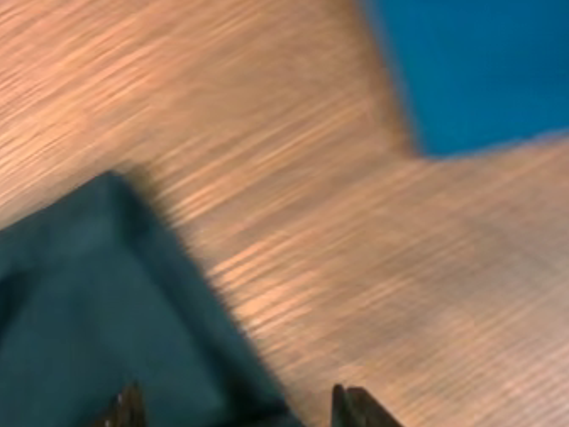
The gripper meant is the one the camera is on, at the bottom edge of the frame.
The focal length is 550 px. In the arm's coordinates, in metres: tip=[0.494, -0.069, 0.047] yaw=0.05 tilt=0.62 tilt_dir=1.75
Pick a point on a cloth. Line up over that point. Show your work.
Cloth: at (71, 312)
Going straight down, the gripper lands at: (271, 374)
Gap right in the image ≈ -0.058 m
Gap up in the image ≈ 0.016 m
Image right, in the arm's axes = (cos(yaw), sin(yaw)) = (cos(0.05), sin(0.05)) = (0.999, 0.050)
Image up, in the arm's axes = (-sin(yaw), cos(yaw)) = (-0.050, 0.999)
Move = gap right × image right + gap up × image up = -0.058 × (0.999, 0.050) + 0.016 × (-0.050, 0.999) = (-0.059, 0.013) m
Target = tip + move = (0.494, -0.069) + (-0.059, 0.013) = (0.435, -0.056) m
Length of the move = √((-0.059)² + 0.013²) = 0.060 m
Lined up before moving (within 0.02 m)? 0.060 ≥ 0.02, so no
